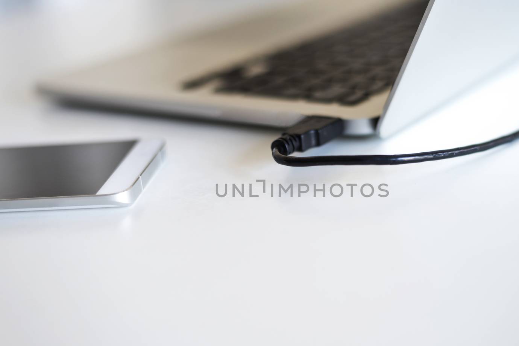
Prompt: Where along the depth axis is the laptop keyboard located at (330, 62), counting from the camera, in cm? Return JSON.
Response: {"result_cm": 60.4}

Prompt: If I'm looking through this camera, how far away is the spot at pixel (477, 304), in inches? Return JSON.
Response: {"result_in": 14.9}

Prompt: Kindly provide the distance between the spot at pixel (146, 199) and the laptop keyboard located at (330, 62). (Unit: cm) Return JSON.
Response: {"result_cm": 20.0}

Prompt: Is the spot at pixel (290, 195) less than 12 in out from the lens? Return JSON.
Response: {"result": false}

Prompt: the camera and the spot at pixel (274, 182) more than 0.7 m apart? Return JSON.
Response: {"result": false}

